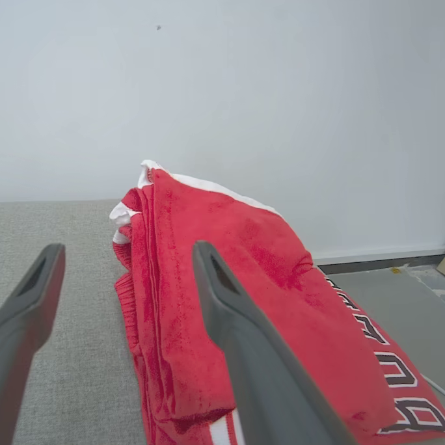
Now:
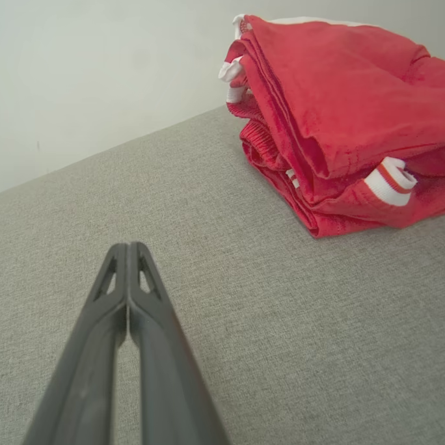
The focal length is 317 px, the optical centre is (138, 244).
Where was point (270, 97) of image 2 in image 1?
[148, 278]
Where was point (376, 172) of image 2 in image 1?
[223, 421]
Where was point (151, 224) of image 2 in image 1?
out of view
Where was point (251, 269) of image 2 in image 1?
out of view
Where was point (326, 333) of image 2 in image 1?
out of view
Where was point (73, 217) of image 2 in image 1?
out of view
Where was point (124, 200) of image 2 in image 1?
out of view
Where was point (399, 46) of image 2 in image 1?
[289, 248]
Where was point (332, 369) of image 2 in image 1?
out of view
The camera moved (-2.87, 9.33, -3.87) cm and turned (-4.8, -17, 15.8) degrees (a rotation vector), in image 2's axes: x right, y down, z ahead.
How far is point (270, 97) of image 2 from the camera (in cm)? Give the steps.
In image 1: (148, 278)
Lens distortion: small
With the camera's turn undone = (148, 278) rotated by (4.8, 17, -15.8) degrees = (250, 235)
Shift in y = 235 − 97 = 138 px
Pixels from centre = 235 − 244 = -9 px
Depth = (focal length × move down − pixels from centre × move ahead) / shift = (317 × 9.33 − (-9) × (-3.87)) / 138 = (2957.61 − 34.83) / 138 = 2922.78 / 138 = 21.2 cm
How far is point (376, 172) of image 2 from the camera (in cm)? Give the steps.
In image 1: (223, 421)
Lens distortion: too large to triangulate
Depth ≈ 17.3 cm
